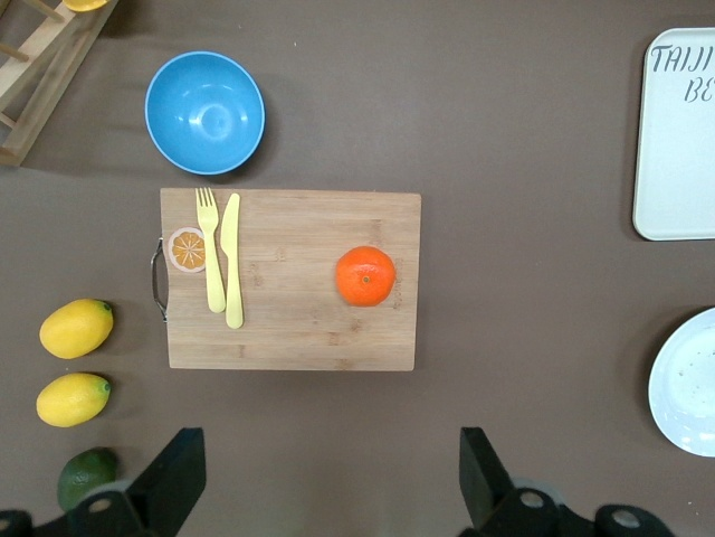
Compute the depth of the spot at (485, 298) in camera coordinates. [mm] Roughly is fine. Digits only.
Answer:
588
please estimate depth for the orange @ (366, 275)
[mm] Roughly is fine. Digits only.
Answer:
504
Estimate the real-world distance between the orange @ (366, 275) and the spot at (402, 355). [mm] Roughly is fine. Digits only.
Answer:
141
